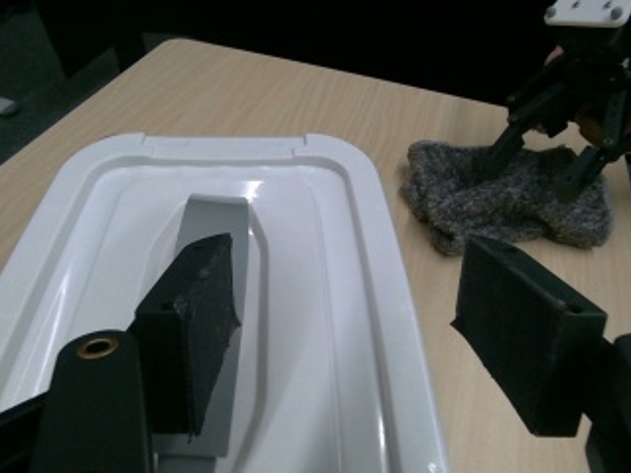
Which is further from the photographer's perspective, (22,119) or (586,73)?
(22,119)

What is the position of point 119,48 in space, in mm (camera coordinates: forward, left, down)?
(1539, 714, -685)

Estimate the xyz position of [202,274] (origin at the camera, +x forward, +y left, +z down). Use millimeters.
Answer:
(79, 21, 7)

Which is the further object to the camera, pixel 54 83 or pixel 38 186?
pixel 54 83

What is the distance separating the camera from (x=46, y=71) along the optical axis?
5.881 feet

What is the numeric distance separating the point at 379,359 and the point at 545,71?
311mm

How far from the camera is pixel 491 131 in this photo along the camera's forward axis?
0.493m

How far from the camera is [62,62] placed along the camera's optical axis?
4.635 feet

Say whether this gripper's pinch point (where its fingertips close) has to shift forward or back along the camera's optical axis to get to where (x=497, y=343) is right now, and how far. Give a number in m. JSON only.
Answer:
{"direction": "back", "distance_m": 0.028}

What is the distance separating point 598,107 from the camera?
33.5 centimetres

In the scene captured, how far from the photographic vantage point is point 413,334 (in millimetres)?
168

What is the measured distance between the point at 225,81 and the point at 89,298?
418 millimetres

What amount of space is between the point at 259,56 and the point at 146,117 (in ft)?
0.620

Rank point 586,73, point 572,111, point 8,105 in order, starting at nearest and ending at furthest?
point 586,73 < point 572,111 < point 8,105

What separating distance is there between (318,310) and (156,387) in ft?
0.366

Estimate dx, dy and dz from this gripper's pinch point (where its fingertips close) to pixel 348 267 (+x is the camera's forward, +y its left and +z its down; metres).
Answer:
(0.081, -0.007, 0.006)

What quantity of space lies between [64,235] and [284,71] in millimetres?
429

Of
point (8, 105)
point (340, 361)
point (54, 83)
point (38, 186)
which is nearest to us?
point (340, 361)

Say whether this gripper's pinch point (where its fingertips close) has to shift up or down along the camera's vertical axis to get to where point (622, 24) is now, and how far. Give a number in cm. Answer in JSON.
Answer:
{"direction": "up", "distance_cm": 14.8}

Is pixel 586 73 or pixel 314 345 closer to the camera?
pixel 314 345

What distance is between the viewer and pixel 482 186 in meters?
0.363

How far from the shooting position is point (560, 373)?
0.071m

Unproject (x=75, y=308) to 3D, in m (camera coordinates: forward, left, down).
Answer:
(0.178, 0.101, 0.030)

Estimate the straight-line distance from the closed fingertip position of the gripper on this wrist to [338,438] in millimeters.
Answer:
70

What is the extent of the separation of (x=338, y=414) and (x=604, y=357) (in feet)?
0.333

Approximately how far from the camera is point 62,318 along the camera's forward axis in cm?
17.4

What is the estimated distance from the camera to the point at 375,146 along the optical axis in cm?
46.3
